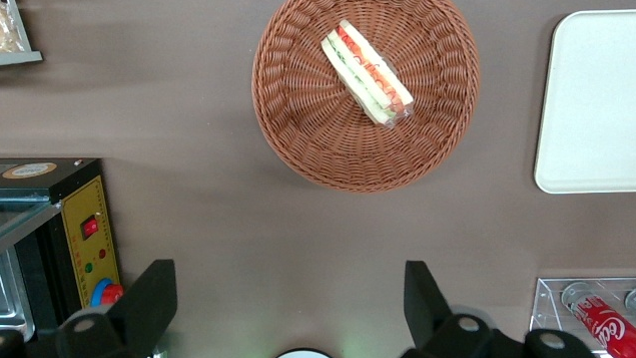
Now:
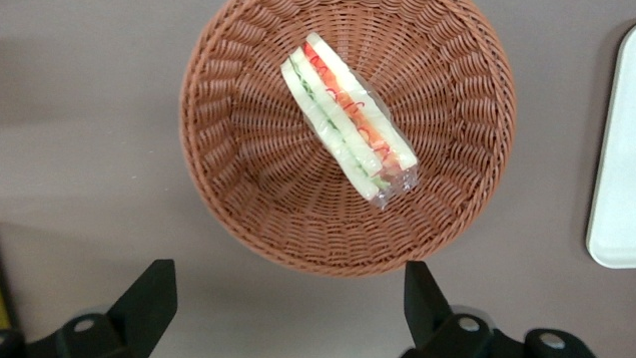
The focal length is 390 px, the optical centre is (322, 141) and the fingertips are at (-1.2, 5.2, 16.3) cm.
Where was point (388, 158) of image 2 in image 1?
[395, 97]
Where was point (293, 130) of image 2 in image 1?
[327, 88]
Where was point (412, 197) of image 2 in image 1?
[409, 139]
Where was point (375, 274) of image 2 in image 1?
[382, 191]
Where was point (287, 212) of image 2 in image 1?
[320, 149]
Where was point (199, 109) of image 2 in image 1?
[265, 71]
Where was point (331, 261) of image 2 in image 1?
[352, 181]
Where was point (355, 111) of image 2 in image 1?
[373, 70]
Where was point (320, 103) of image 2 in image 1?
[349, 66]
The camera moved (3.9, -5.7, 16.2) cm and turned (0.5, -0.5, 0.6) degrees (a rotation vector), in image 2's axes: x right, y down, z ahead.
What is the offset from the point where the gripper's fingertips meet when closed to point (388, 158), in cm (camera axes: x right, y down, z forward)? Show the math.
In image 1: (395, 97)
Lens distortion: small
Without the rotation = (395, 97) rotated by (-0.5, 0.5, -0.6) degrees = (398, 100)
Shift in y = 100 - 158 = -58 px
Pixels from centre = 100 - 141 = -41 px
Depth = (focal length × move down - pixels from centre × move ahead) / shift = (390 × (-5.7) - (-41) × 16.2) / (-58) = (-2223 - (-664.2)) / (-58) = -1558.8 / (-58) = 26.9 cm
Right of the camera = (x - centre x) × depth / focal length = (388 - 322) × 26.9 / 390 = 4.6 cm
Down from the camera = (y - centre y) × depth / focal length = (158 - 141) × 26.9 / 390 = 1.2 cm
From the fingertips = (right, down, depth) - fingertips = (4.6, 1.2, 26.9) - (-1.2, 5.2, 16.3) = (5.8, -4.0, 10.6) cm
Between the fingers? no
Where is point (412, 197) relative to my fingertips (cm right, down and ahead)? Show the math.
In image 1: (409, 139)
Lens distortion: small
Without the rotation = (409, 139) rotated by (-0.5, 0.5, -0.6) degrees = (413, 141)
Shift in y = 141 - 197 = -56 px
Pixels from centre = 141 - 141 = 0 px
Depth = (focal length × move down - pixels from centre × move ahead) / shift = (390 × (-5.7) - 0 × 16.2) / (-56) = (-2223 - 0) / (-56) = -2223 / (-56) = 39.7 cm
Right of the camera = (x - centre x) × depth / focal length = (412 - 322) × 39.7 / 390 = 9.2 cm
Down from the camera = (y - centre y) × depth / focal length = (197 - 141) × 39.7 / 390 = 5.7 cm
From the fingertips = (right, down, depth) - fingertips = (9.2, 5.7, 39.7) - (-1.2, 5.2, 16.3) = (10.4, 0.5, 23.4) cm
Between the fingers? no
